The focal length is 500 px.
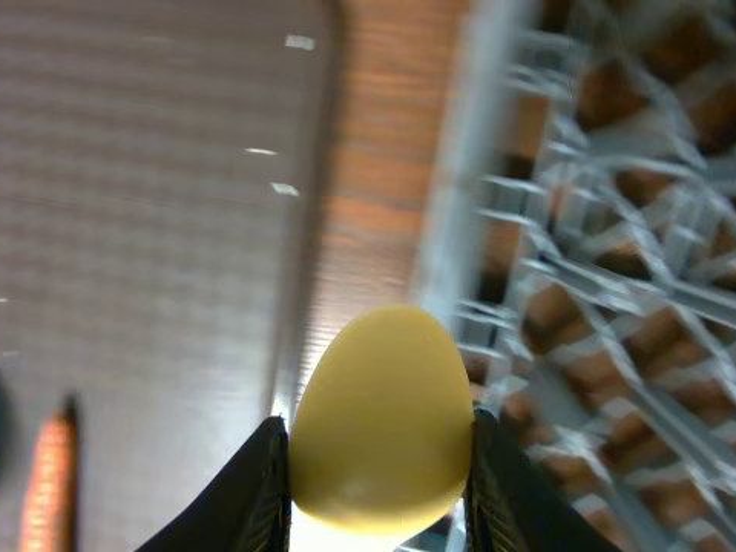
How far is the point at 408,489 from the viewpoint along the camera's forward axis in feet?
0.281

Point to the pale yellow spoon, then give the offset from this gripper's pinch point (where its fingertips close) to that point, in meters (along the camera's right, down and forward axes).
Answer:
[377,414], offset (0.002, -0.010, -0.008)

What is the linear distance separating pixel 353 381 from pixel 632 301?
0.192 metres

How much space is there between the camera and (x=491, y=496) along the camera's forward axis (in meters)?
0.073

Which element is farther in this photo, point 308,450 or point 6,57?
point 6,57

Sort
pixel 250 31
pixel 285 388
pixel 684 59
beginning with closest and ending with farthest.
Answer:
1. pixel 684 59
2. pixel 250 31
3. pixel 285 388

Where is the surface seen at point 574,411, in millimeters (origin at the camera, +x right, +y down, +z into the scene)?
(104, 69, 252)

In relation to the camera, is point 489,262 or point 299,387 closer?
point 489,262

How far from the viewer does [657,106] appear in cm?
22.7

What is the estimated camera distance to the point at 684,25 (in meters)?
0.226

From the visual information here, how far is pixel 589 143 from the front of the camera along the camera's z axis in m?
0.229

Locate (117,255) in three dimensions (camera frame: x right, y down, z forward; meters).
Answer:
(-0.143, -0.012, 0.283)

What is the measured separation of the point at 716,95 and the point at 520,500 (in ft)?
0.793

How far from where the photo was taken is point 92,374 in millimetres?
296

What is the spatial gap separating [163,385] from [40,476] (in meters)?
0.091

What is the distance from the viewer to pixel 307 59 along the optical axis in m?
0.253

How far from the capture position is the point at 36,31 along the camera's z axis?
0.270 metres

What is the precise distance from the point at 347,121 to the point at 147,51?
0.115 m
